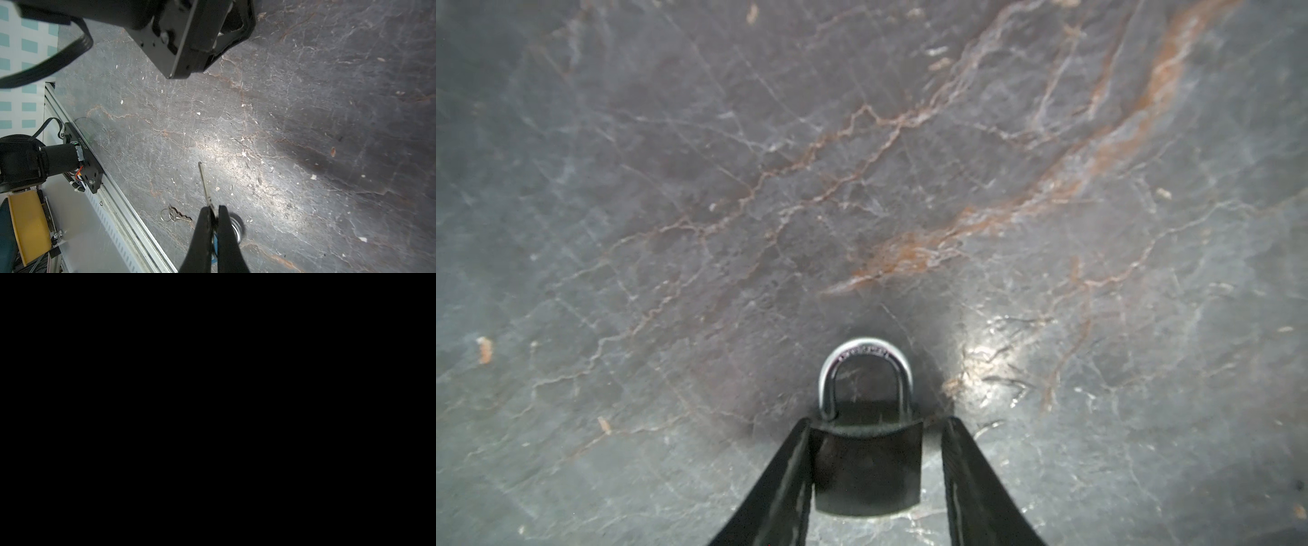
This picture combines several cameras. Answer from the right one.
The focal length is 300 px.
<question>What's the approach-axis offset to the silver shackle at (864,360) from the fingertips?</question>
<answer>Still 8 millimetres.</answer>
